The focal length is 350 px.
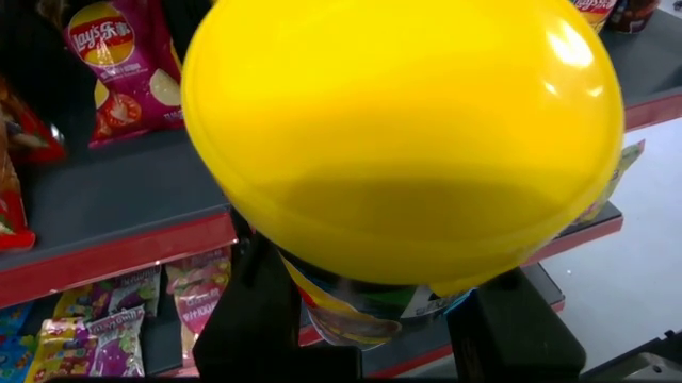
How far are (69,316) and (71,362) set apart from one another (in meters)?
0.10

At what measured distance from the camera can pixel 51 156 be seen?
0.46m

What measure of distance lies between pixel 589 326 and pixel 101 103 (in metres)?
1.52

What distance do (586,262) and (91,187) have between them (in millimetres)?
1581

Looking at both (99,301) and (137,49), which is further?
(99,301)

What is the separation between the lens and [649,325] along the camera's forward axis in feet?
3.98

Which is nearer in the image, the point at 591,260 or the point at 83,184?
the point at 83,184

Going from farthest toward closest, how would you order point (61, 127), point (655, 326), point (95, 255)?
1. point (655, 326)
2. point (61, 127)
3. point (95, 255)

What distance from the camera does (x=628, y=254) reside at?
1359 millimetres

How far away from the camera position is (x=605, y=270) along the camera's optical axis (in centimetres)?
131.8

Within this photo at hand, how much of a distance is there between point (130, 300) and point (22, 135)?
0.43 m

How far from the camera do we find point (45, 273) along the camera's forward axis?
0.36m

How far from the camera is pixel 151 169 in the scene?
0.44m

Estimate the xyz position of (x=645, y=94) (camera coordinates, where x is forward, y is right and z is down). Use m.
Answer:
(0.492, 0.439, -0.152)

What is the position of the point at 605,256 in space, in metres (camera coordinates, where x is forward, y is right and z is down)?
(1.349, 1.047, 0.226)

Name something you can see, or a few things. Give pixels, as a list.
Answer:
- yellow lid [403,134]

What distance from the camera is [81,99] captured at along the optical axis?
526mm

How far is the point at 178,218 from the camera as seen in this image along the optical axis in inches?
14.95
